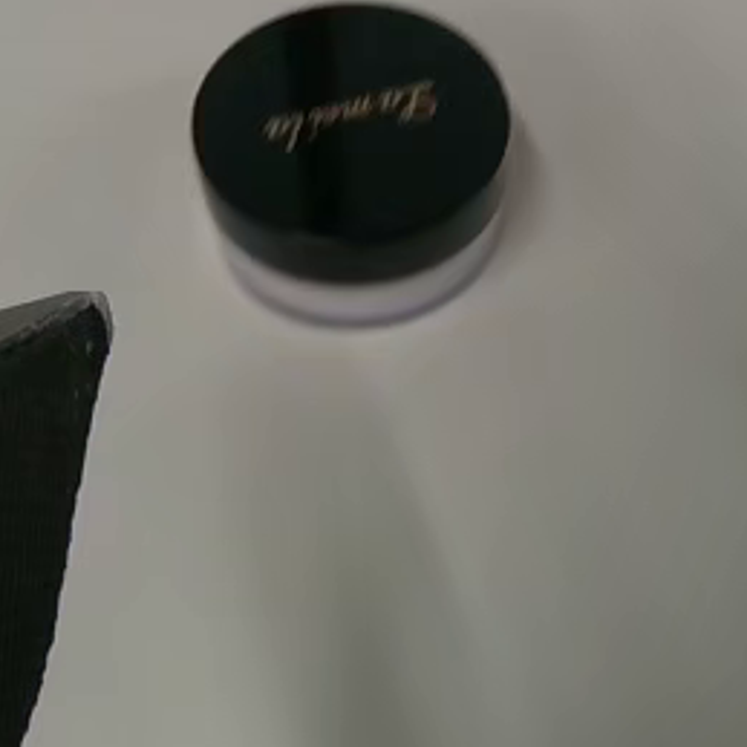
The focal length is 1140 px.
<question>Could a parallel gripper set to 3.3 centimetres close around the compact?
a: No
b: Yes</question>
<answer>a: No</answer>
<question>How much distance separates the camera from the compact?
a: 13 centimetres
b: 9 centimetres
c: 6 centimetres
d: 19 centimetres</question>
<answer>d: 19 centimetres</answer>
